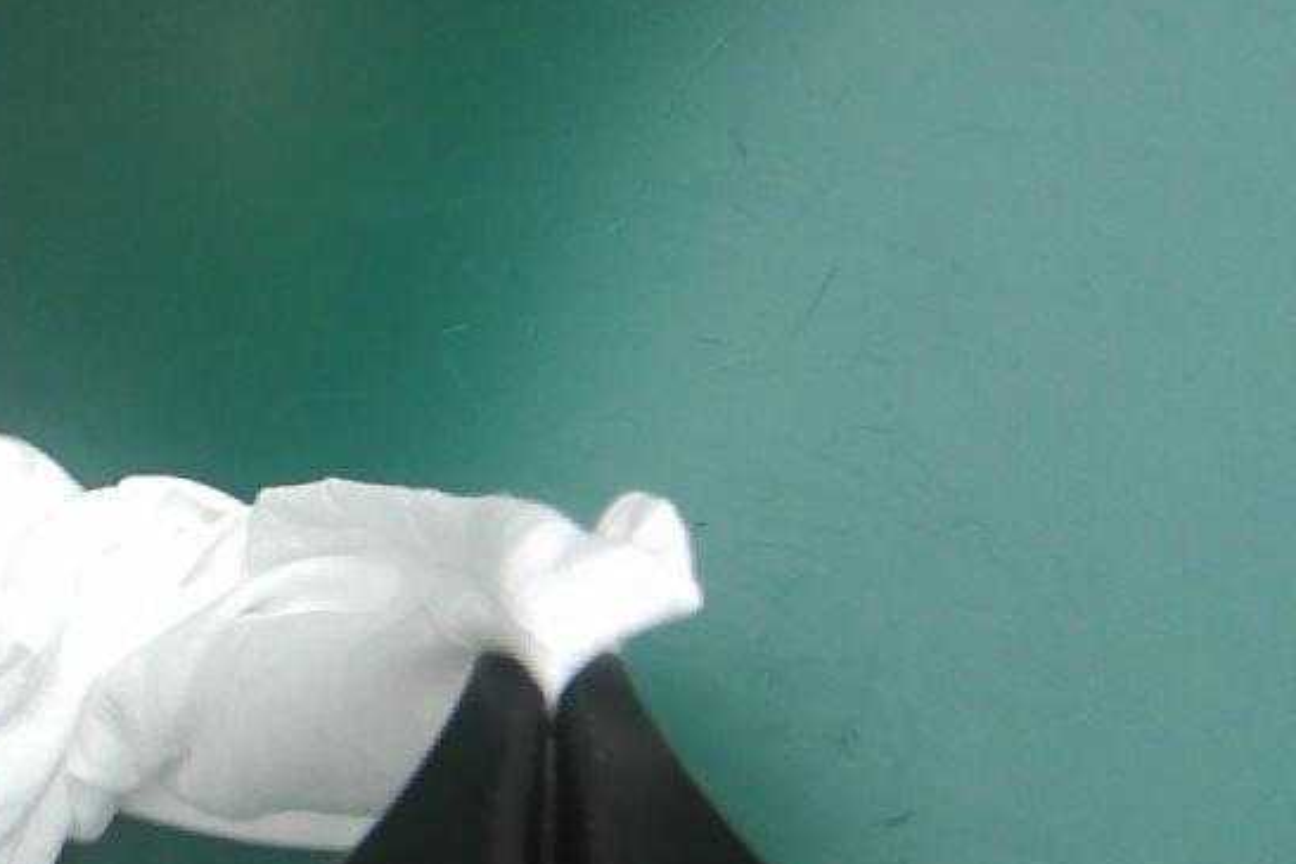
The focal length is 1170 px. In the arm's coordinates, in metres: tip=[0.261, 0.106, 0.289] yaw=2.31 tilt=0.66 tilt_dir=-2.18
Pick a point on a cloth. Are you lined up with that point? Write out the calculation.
Cloth: at (24, 659)
Going straight down, the gripper lands at: (658, 755)
Error right in the picture ≈ -0.157 m
Error up in the picture ≈ 0.020 m
Picture right, in the arm's axes = (cos(yaw), sin(yaw)) = (cos(2.31), sin(2.31)) = (-0.674, 0.739)
Picture up, in the arm's axes = (-sin(yaw), cos(yaw)) = (-0.739, -0.674)
Move = error right · picture right + error up · picture up = -0.157 · (-0.674, 0.739) + 0.020 · (-0.739, -0.674) = (0.091, -0.130) m
New position = tip + move = (0.261, 0.106) + (0.091, -0.130) = (0.352, -0.024) m
Length of the move = √(0.091² + (-0.130)²) = 0.159 m
Lined up (within 0.02 m)? 0.159 ≥ 0.02, so no
